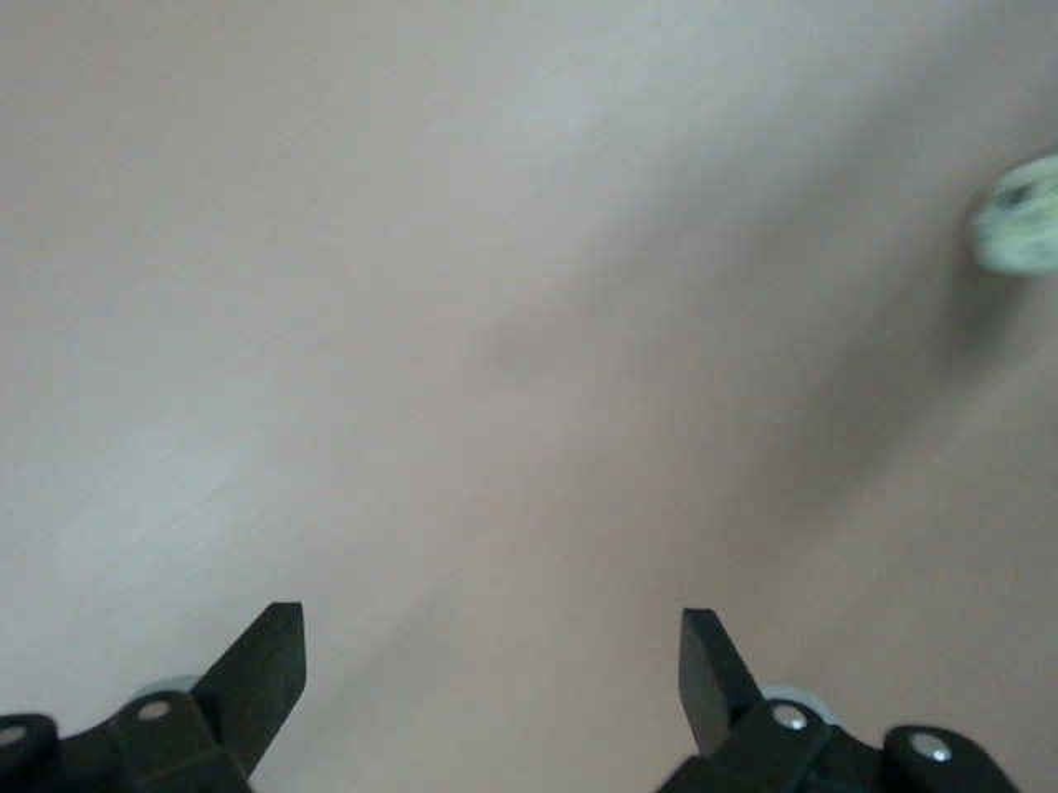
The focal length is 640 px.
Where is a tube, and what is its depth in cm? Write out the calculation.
Position in the image: (1022, 217)
Edge pixels: (1013, 170), (1013, 275)
Size in the image = 275 − 170 = 105 px
Real size ≈ 7.1 cm
Distance from the camera = focal length × real size ÷ size in the image = 640 × 7.1 ÷ 105 = 43.3 cm
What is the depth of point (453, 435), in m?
0.408
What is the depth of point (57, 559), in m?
0.381
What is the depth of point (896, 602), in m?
0.472
